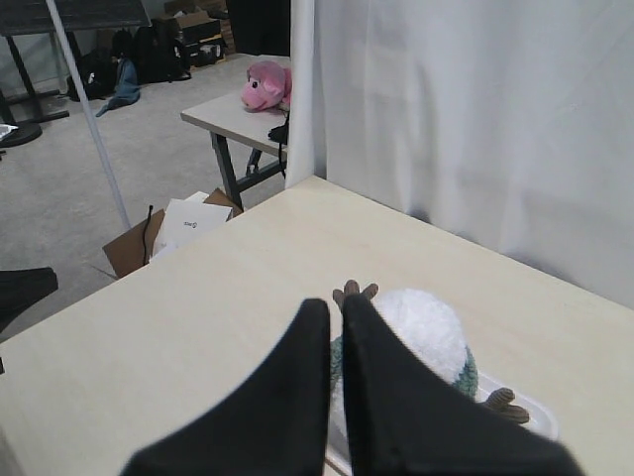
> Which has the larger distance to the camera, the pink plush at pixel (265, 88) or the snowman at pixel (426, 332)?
The pink plush sits farther back.
